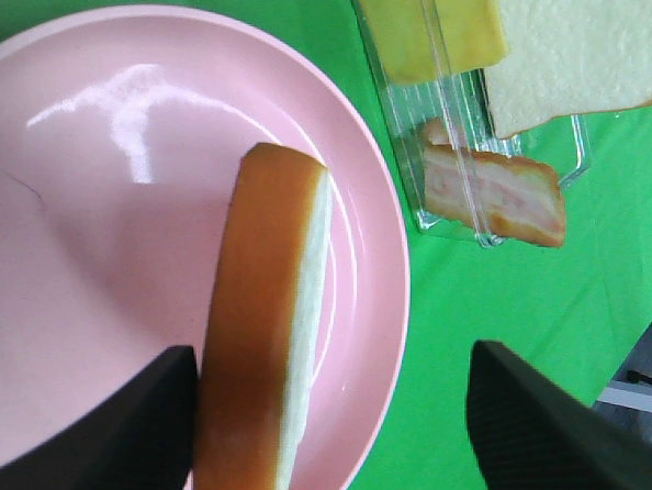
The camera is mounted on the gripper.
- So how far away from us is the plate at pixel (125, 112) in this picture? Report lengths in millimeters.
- about 193 millimetres
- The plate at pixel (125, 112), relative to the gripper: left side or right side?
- left
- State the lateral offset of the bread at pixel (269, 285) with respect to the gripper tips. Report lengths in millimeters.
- 12 millimetres to the left
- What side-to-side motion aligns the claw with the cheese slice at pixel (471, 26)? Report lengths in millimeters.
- 62 millimetres to the right
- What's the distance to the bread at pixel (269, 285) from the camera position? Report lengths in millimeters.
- about 100 millimetres
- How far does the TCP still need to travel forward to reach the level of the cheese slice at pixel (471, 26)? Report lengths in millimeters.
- about 150 millimetres
